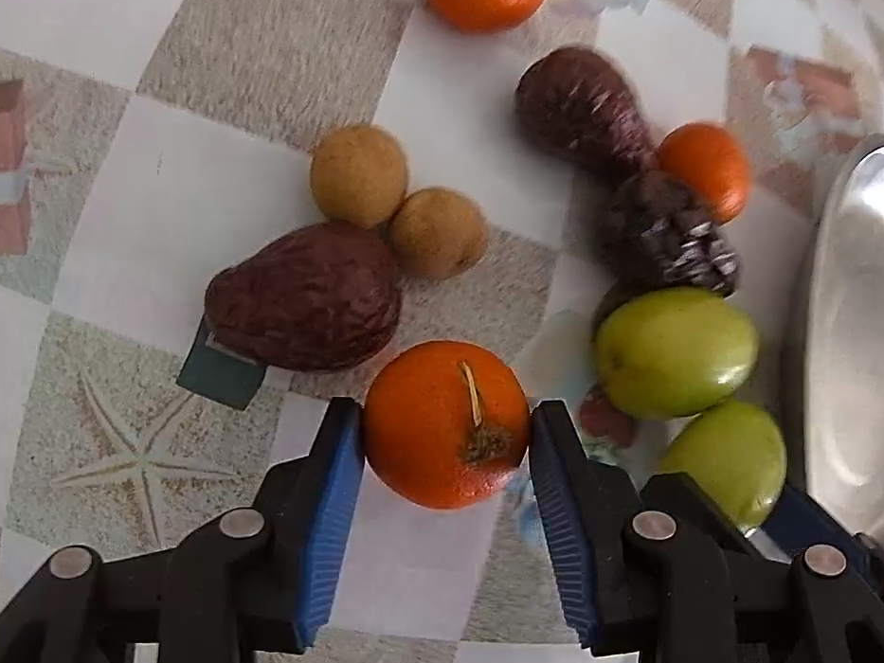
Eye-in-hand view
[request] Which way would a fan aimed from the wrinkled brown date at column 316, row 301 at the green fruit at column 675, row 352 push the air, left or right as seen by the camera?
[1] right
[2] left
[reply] [1]
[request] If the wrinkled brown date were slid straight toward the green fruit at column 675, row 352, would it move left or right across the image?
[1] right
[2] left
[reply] [1]
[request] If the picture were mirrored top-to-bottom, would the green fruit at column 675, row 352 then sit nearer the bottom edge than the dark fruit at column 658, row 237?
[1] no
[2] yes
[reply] [1]
